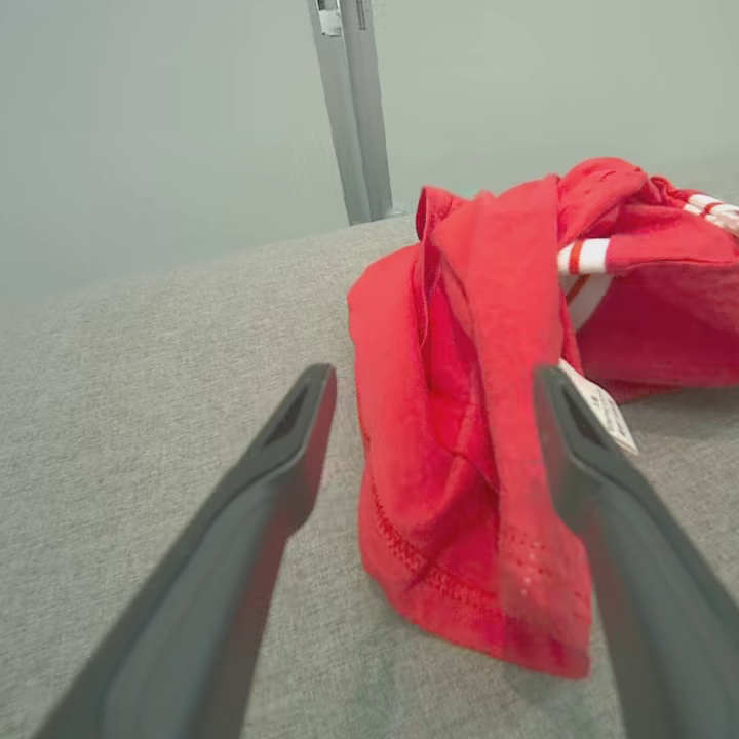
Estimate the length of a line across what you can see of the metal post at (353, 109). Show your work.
True size ≈ 6.9 cm
Edges: (328, 112), (381, 107)
Apparent size = √((381 - 328)² + (112 - 107)²) = 53 px
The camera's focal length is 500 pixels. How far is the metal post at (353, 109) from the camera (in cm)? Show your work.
Depth = focal length · true size / apparent size = 500 · 6.9 / 53 = 65.1 cm
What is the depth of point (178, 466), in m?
0.200
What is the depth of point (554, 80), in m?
0.693
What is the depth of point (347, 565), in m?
0.164
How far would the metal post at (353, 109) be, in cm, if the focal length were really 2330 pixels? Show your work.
Depth = focal length · true size / apparent size = 2330 · 6.9 / 53 = 303.3 cm
